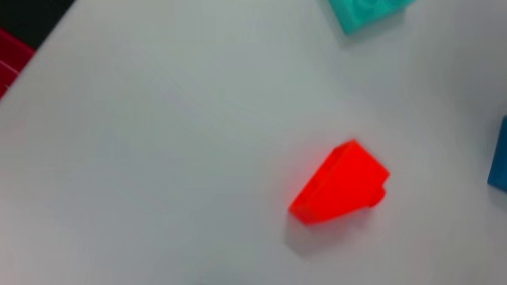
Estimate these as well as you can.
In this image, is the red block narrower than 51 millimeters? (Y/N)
Y
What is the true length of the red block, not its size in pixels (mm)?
~31 millimeters
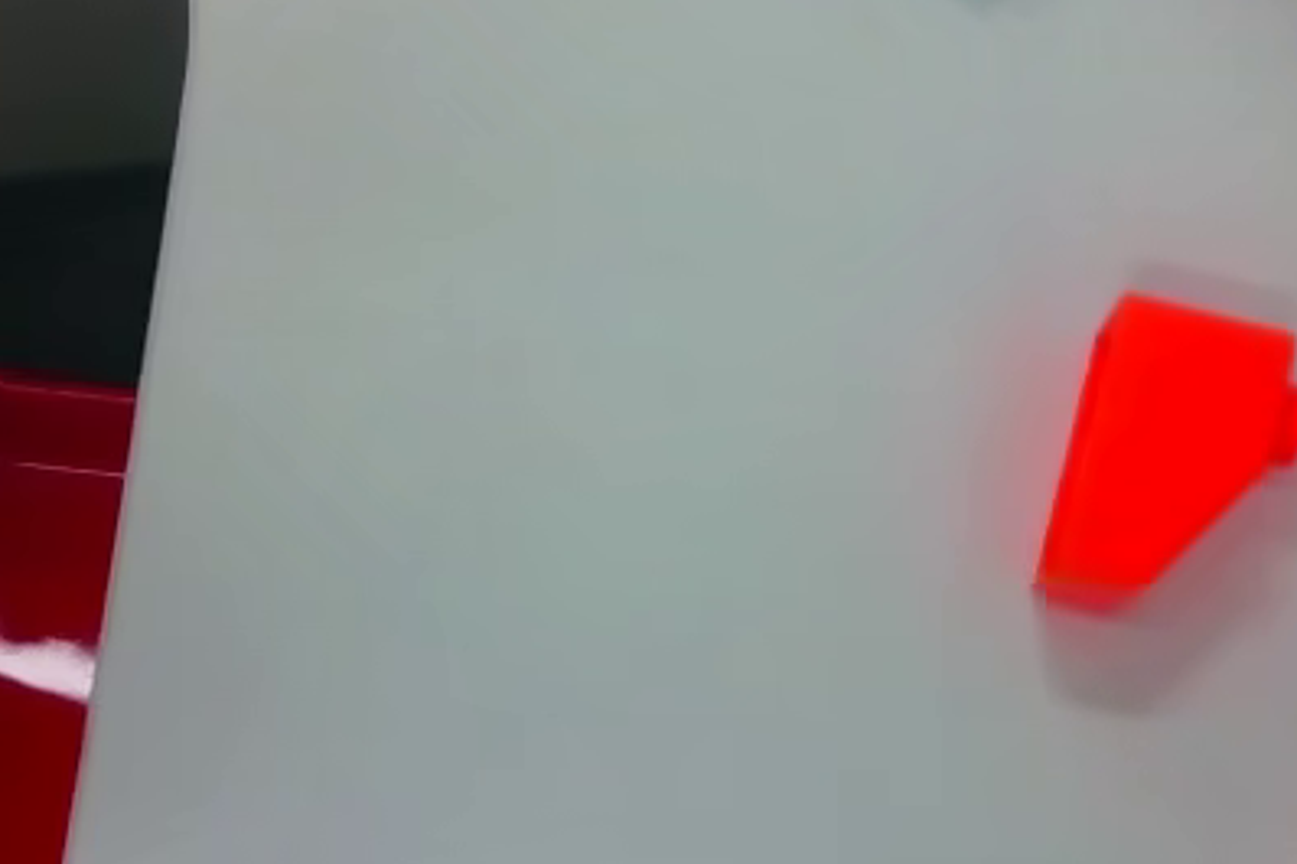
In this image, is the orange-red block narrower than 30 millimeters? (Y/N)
Y
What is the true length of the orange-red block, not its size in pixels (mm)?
~30 millimeters
